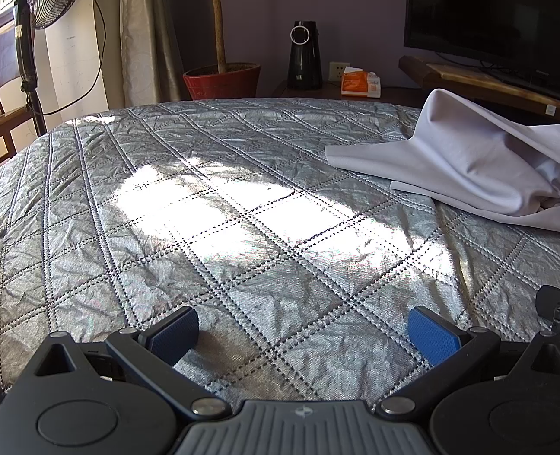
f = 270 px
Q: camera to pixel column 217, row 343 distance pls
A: That's 4.9 in.
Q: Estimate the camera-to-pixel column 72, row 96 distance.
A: I'd estimate 32.1 in.
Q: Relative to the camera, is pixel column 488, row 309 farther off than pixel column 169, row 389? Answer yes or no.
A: yes
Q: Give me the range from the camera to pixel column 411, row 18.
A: Estimated at 27.1 in.
